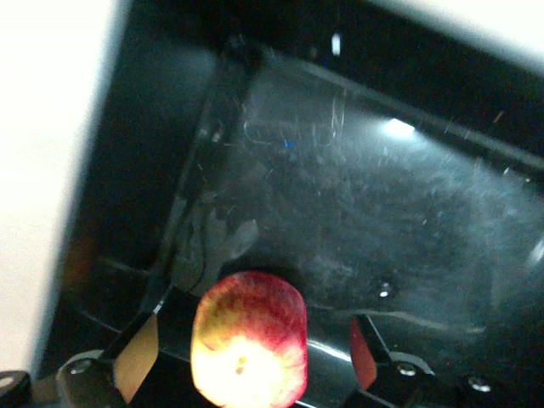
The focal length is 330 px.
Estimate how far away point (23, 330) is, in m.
0.252
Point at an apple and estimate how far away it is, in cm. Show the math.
Location: (250, 331)
Endpoints: (191, 339), (306, 339)
Span in the image = 306 − 191 = 115 px
Physical span ≈ 6.0 cm
Distance from the camera = focal length × physical span ÷ span in the image = 330 × 6.0 ÷ 115 = 17.2 cm
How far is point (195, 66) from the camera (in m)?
0.164
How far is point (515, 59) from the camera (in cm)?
9.2
